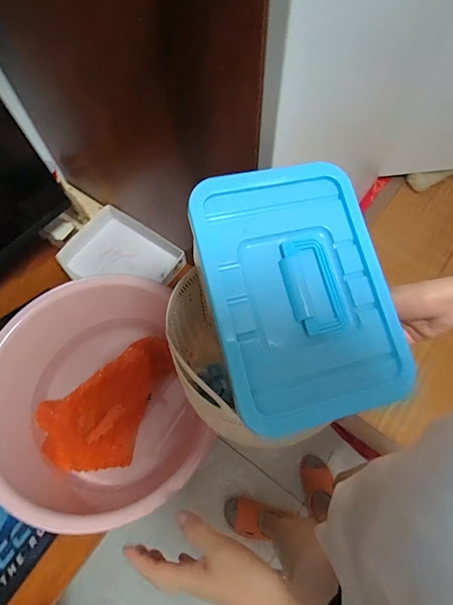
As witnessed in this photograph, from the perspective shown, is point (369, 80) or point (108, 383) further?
point (369, 80)

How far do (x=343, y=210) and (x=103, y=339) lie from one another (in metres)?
0.472

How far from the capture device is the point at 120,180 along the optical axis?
66.8 cm

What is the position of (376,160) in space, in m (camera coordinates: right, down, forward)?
(0.572, -0.539, 1.370)

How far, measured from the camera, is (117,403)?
23.52 inches

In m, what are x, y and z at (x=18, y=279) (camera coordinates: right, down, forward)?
(-0.408, -0.045, 0.705)

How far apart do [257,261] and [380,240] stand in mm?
987

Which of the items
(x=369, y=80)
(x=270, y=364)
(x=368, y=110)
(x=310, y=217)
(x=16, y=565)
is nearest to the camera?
(x=270, y=364)

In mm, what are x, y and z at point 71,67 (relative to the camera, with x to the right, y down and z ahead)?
(-224, -340, 520)

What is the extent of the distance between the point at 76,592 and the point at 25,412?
942mm

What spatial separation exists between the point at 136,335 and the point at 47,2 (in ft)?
1.588

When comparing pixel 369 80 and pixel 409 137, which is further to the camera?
pixel 409 137

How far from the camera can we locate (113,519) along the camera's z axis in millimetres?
442

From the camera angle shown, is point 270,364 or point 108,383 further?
point 108,383

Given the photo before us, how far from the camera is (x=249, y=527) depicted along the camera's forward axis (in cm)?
120.3

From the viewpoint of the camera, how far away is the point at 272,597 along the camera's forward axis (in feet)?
1.042

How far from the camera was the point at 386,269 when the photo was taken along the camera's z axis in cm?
112.5

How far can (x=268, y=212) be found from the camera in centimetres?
31.8

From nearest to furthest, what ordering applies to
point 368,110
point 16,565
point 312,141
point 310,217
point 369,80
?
point 310,217 → point 16,565 → point 369,80 → point 368,110 → point 312,141

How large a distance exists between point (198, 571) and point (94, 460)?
0.279 meters

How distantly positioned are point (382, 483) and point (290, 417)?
0.187 m

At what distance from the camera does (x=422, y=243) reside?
1182 mm

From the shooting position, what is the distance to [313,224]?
0.323m
